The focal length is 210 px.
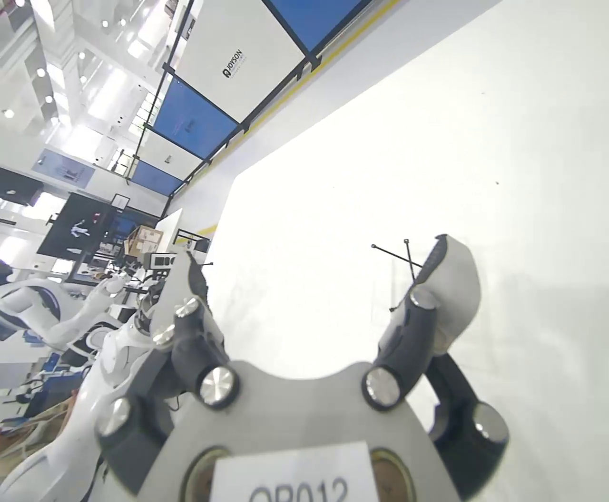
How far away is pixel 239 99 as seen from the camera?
8.065 feet

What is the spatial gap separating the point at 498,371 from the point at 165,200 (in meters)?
4.993

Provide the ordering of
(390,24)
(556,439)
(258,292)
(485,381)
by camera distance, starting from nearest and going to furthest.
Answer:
(556,439) < (485,381) < (258,292) < (390,24)

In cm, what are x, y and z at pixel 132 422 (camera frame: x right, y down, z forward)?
(-5.4, 5.4, 6.1)

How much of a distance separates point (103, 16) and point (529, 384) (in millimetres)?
6158

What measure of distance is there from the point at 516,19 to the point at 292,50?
2.321 meters

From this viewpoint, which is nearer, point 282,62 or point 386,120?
point 386,120

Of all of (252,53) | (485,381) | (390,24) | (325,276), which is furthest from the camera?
(252,53)

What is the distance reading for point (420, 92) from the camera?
0.365m

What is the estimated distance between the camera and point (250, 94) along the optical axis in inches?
94.31

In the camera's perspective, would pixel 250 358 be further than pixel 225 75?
No

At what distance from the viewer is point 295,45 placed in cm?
196.6

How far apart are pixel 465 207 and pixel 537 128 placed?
0.106 m

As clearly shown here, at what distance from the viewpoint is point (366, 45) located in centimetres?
167.5

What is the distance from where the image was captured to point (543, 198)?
8.05 inches

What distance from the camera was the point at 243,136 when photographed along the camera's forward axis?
9.272 feet

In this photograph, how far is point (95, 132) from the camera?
3791 millimetres

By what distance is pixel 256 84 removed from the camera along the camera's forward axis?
2304 millimetres

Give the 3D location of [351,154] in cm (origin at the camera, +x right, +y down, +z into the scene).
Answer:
(6.2, -16.5, 43.3)

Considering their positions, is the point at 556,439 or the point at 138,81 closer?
the point at 556,439

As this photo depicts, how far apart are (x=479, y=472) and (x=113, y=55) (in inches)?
234.10

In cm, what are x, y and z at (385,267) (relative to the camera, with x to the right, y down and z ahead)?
(9.0, 4.6, 29.6)

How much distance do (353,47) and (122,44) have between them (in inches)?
177.44
